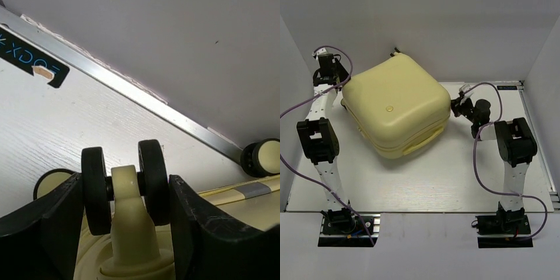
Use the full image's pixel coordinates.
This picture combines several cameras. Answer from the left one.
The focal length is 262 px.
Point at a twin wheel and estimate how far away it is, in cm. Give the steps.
Pixel: (154, 178)
Edge pixels: (148, 140), (158, 225)
Size in pixels = sqrt((158 - 148)**2 + (225 - 140)**2) = 86 px
Actual size ~ 4.8 cm
Depth = focal length * actual size / size in pixels = 262 * 4.8 / 86 = 14.6 cm
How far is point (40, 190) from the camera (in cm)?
29.6
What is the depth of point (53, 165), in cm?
31.1
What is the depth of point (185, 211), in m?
0.09
